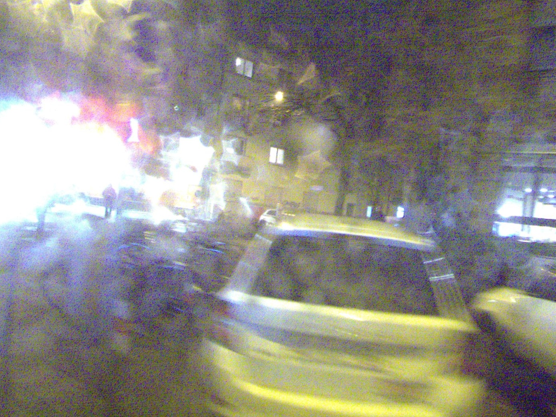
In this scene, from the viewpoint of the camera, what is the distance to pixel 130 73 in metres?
2.80

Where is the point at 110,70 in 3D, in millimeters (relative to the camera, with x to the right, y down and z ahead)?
(-1139, -906, 2815)

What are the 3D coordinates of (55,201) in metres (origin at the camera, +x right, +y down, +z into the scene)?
(-5.99, -0.17, 11.11)

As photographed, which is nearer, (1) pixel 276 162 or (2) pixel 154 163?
(2) pixel 154 163

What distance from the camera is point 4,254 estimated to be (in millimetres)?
7515

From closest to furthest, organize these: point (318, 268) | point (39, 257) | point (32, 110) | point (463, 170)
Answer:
point (318, 268)
point (39, 257)
point (463, 170)
point (32, 110)

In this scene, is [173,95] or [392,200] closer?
[173,95]

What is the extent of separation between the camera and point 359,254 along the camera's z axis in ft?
7.94

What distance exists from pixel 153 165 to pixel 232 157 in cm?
619

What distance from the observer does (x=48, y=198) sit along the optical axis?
1096 centimetres

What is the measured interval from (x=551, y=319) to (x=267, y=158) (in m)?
31.9

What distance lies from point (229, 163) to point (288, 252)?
29.6m

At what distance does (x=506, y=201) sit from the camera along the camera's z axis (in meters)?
10.0

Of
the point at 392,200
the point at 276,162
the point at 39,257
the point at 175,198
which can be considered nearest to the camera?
the point at 39,257

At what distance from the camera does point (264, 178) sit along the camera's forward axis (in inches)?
1345

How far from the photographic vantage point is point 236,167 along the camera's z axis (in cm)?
3190

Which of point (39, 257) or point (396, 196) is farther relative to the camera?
point (396, 196)

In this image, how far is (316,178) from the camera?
36821mm

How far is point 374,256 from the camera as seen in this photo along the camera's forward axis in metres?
2.40

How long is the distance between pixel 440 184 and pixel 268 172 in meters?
27.4

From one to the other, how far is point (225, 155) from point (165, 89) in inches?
1134

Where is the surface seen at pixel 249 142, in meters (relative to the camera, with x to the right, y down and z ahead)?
(-2.32, -5.27, 33.26)

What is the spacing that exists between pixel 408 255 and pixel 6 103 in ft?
102
